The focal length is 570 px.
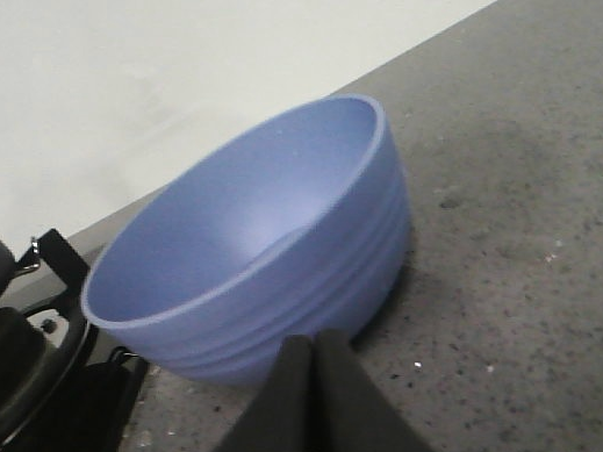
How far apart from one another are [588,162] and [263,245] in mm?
167

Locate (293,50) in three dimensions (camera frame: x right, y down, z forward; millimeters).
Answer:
(-8, -168, 546)

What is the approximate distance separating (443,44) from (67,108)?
0.37 meters

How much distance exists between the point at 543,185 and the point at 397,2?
1.066 ft

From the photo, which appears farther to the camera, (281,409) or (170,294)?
(170,294)

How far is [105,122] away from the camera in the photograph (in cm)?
58.8

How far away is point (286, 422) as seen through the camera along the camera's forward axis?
8.0 centimetres

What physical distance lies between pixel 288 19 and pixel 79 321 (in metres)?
0.33

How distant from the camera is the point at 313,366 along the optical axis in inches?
3.83

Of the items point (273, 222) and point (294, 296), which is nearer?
point (294, 296)

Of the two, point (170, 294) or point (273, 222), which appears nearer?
point (170, 294)

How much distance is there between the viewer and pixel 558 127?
0.29 m

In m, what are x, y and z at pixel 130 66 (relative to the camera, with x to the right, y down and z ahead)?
(-0.166, -0.155, 0.559)

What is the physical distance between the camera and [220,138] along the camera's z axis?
594mm

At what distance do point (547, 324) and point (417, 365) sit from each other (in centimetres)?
4.8

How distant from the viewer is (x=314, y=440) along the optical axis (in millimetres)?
95

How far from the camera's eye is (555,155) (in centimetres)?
27.0

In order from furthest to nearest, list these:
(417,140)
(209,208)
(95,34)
(95,34), (417,140), (209,208)

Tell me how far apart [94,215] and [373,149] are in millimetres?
515

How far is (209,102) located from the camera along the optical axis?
22.62 inches

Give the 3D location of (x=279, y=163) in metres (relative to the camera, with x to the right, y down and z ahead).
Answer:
(-0.012, -0.034, 0.309)

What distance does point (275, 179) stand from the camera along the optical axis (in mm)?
313

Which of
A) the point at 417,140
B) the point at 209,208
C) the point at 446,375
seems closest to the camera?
the point at 446,375
